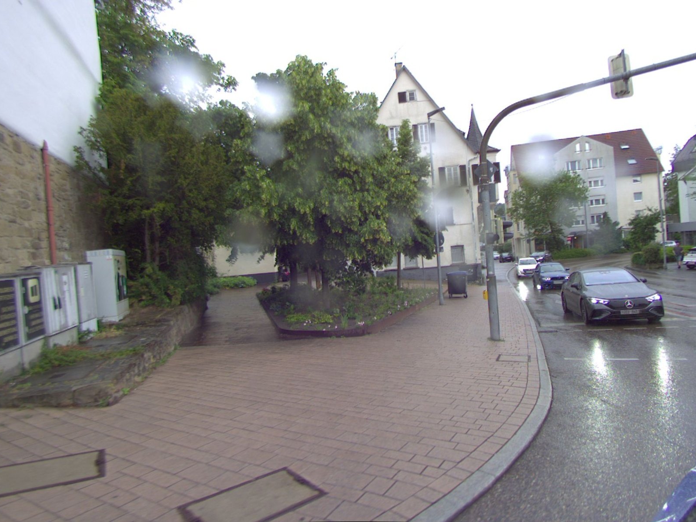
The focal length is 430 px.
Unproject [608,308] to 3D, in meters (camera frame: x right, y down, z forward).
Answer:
(6.99, 1.22, 11.43)

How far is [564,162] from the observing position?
211 ft

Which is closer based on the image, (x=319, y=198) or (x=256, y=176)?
(x=319, y=198)

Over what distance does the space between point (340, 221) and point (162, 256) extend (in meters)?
5.94

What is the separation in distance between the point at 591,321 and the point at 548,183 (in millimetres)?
51290

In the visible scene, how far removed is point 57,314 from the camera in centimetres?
729

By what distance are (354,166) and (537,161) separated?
58010 millimetres

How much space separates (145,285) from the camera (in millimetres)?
11813

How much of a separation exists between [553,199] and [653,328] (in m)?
55.0

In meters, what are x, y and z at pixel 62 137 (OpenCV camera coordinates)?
(-6.71, -2.79, 10.29)

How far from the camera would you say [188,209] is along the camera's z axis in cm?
1167

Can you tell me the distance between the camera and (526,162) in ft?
231

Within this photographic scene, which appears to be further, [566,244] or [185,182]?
[566,244]

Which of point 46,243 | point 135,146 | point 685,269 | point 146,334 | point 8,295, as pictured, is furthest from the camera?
point 685,269

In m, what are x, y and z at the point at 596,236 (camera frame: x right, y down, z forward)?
(35.89, -3.41, 61.54)

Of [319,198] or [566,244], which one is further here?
[566,244]

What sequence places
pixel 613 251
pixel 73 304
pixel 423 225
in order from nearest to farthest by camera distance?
1. pixel 73 304
2. pixel 423 225
3. pixel 613 251

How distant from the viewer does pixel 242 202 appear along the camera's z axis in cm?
1146

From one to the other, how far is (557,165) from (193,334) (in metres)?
65.9

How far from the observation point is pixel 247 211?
10978 mm

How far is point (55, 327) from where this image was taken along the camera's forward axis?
7122 millimetres

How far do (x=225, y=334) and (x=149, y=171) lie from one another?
14.2 feet

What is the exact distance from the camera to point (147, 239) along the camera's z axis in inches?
518
